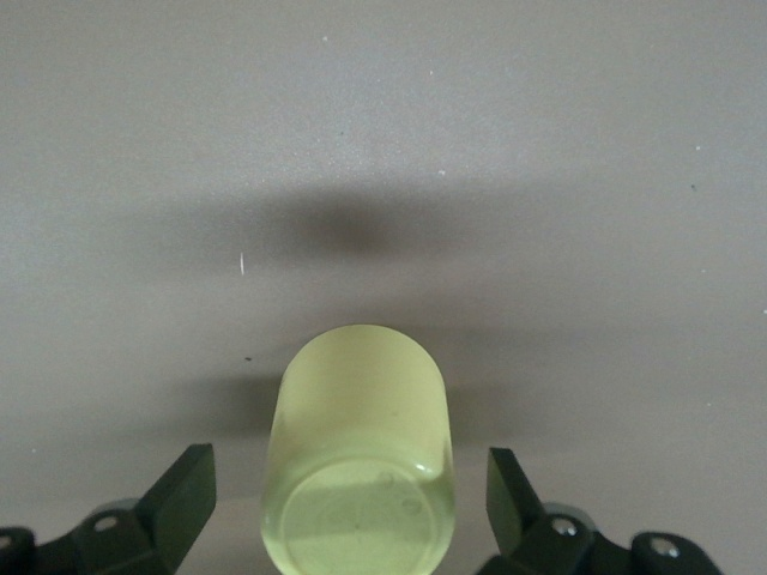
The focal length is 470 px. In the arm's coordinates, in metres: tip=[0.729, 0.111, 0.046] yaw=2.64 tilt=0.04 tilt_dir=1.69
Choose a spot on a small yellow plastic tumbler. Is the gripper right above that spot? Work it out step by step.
Small yellow plastic tumbler: at (360, 461)
Going straight down, the gripper lands at: (356, 458)
Gap right in the image: about 0.002 m
Gap up in the image: about 0.018 m
Image right, in the arm's axes = (cos(yaw), sin(yaw)) = (cos(2.64), sin(2.64)) = (-0.877, 0.481)
Image up, in the arm's axes = (-sin(yaw), cos(yaw)) = (-0.481, -0.877)
Move = gap right * image right + gap up * image up = 0.002 * (-0.877, 0.481) + 0.018 * (-0.481, -0.877) = (-0.010, -0.015) m
Goal = tip + move = (0.729, 0.111) + (-0.010, -0.015) = (0.719, 0.096) m
Length of the move = sqrt((-0.010)^2 + (-0.015)^2) = 0.018 m
Lined up (within 0.02 m)? 0.018 < 0.02, so yes
